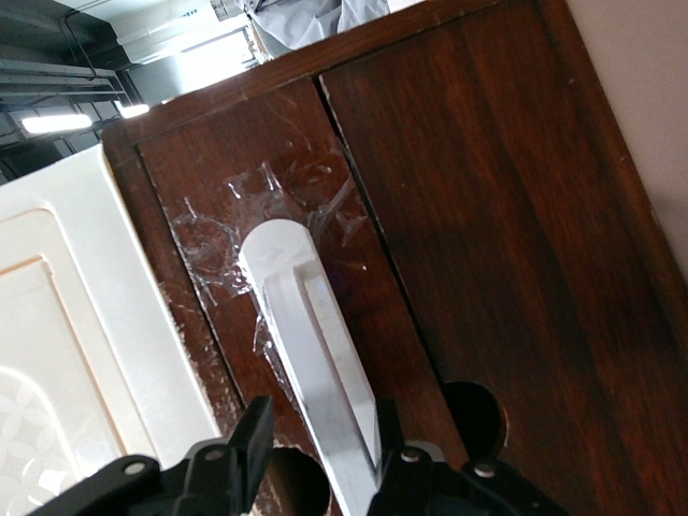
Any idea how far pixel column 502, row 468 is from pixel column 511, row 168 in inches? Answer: 4.9 inches.
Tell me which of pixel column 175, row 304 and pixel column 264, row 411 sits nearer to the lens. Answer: Pixel column 264, row 411.
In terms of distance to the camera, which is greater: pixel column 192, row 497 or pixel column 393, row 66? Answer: Pixel column 393, row 66.
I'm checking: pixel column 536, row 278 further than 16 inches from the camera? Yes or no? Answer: No.
